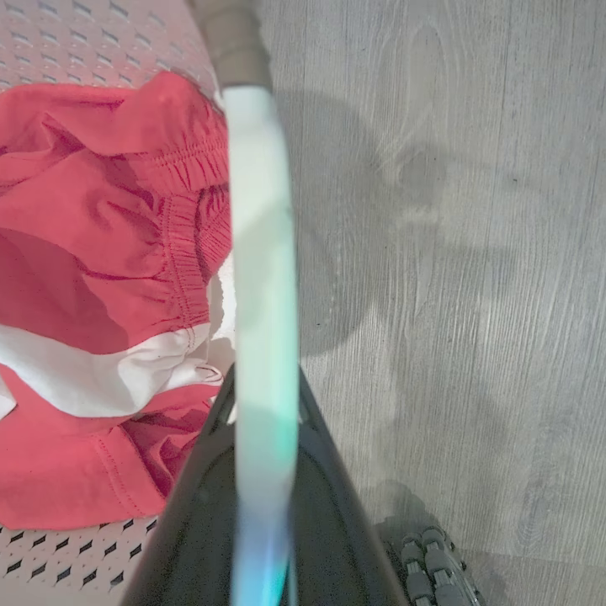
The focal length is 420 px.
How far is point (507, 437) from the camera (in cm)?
41.5
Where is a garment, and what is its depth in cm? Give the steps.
Pixel: (54, 238)
Edge pixels: (35, 85), (53, 527)
Size in the image = √((53 - 35)² + (527 - 85)²) = 442 px
Physical size ≈ 18.4 cm
Depth = focal length · physical size / size in the image = 420 · 18.4 / 442 = 17.5 cm
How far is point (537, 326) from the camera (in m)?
0.398
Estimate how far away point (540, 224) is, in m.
0.385
